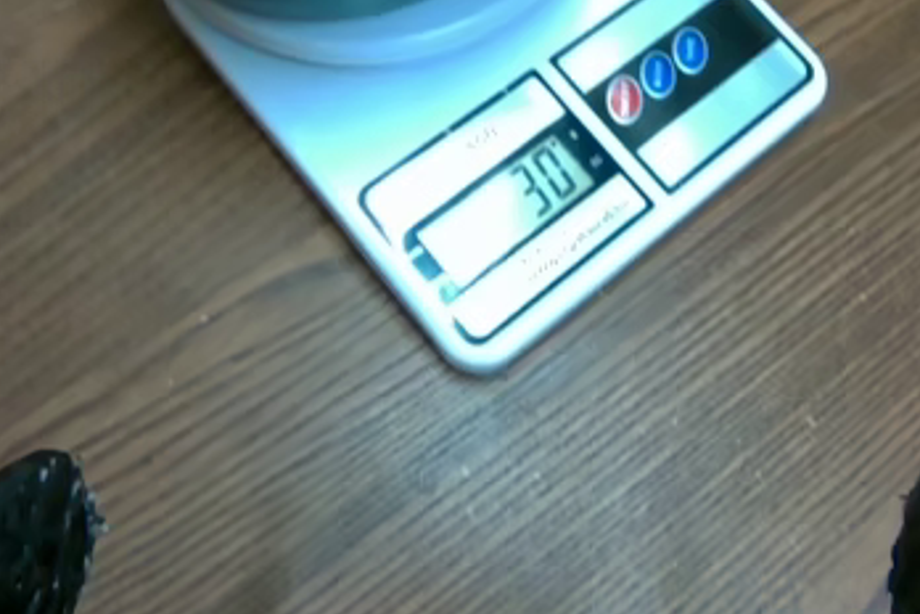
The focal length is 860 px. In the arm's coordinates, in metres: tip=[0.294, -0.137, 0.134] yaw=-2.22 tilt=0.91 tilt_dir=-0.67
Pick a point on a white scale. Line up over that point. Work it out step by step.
White scale: at (516, 120)
Spot straight below the gripper: (493, 568)
Error right in the picture ≈ 0.005 m
Error up in the picture ≈ 0.121 m
Picture right, in the arm's axes = (cos(yaw), sin(yaw)) = (cos(-2.22), sin(-2.22)) = (-0.605, -0.797)
Picture up, in the arm's axes = (-sin(yaw), cos(yaw)) = (0.797, -0.605)
Move = error right × picture right + error up × picture up = 0.005 × (-0.605, -0.797) + 0.121 × (0.797, -0.605) = (0.093, -0.077) m
Target = tip + move = (0.294, -0.137) + (0.093, -0.077) = (0.387, -0.214) m
Distance to move = √(0.093² + (-0.077)²) = 0.121 m
Already lined up (within 0.02 m)? 0.121 ≥ 0.02, so no
